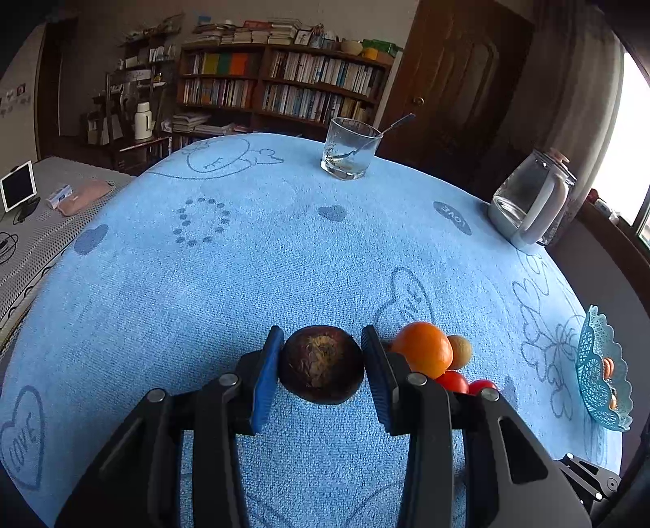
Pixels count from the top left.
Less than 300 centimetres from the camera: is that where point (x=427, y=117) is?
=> yes
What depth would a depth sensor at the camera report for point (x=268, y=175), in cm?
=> 28.1
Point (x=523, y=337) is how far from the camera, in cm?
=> 19.9
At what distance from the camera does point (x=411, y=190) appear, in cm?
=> 36.5
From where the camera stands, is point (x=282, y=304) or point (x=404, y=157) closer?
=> point (x=282, y=304)
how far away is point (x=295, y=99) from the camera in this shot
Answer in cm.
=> 142.2
